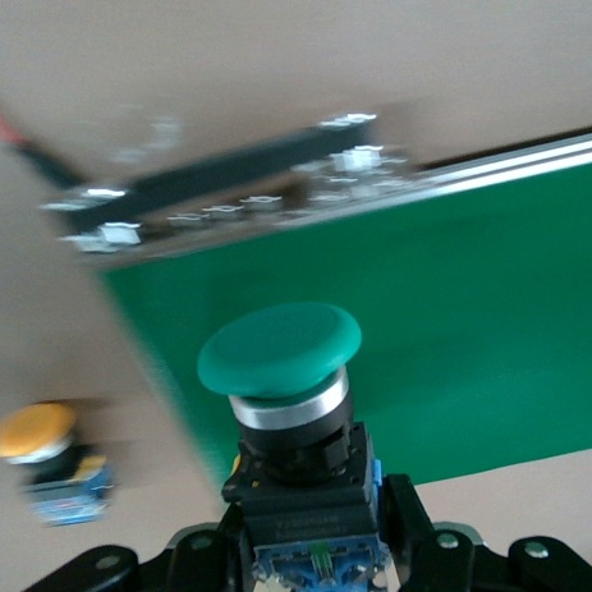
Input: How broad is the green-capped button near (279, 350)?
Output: 3.9 cm
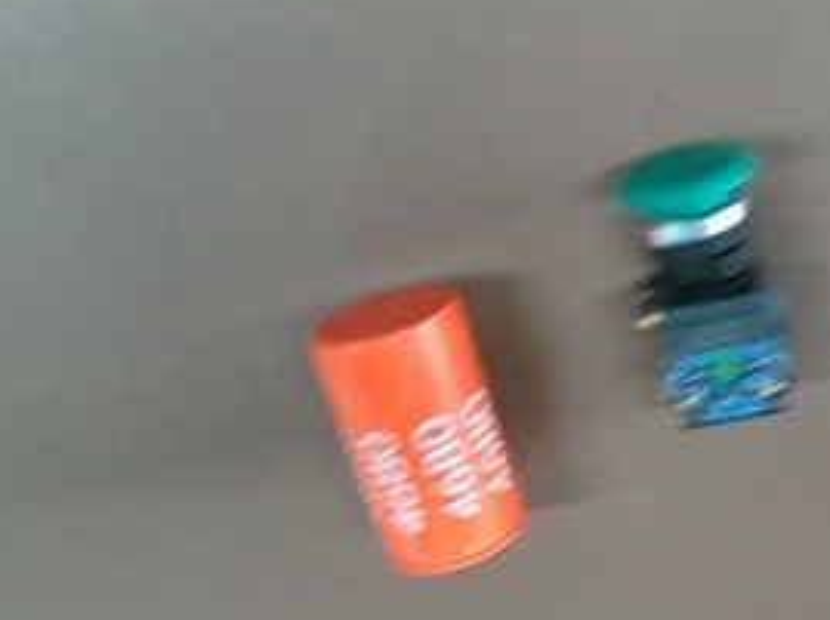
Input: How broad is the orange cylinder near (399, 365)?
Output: 4.5 cm
